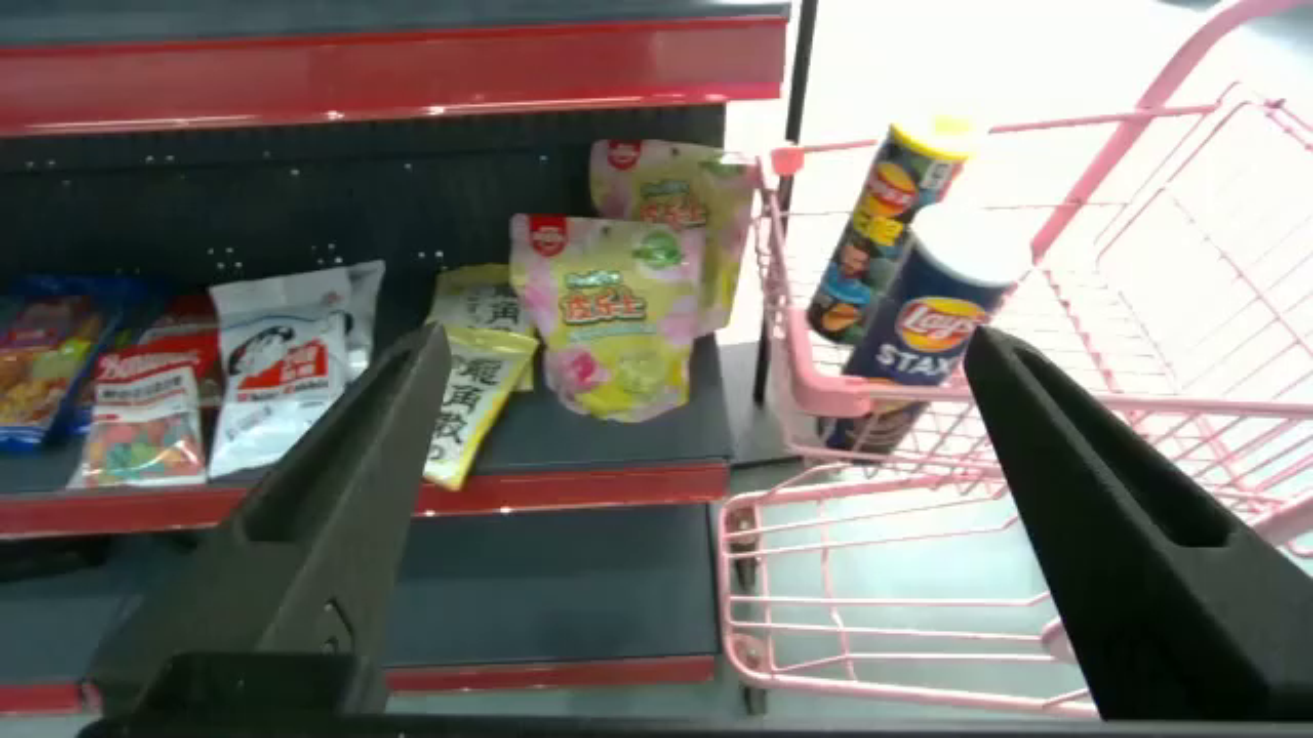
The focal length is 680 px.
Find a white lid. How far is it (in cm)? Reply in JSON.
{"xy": [981, 257], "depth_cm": 38.4}
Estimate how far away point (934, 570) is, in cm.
112.4
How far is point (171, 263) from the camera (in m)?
0.80
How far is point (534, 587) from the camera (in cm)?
97.7
